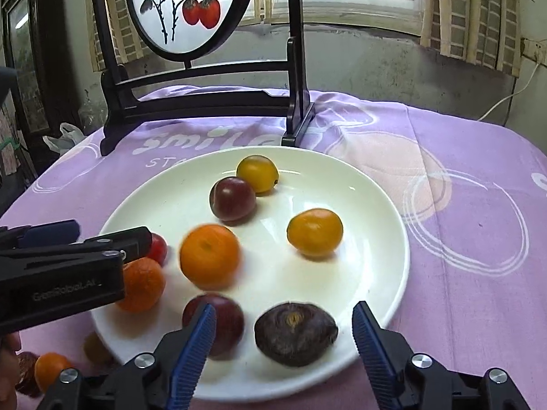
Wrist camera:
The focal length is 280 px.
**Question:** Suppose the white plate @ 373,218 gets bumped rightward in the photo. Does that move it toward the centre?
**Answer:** no

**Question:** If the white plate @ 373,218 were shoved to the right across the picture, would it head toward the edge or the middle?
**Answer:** the edge

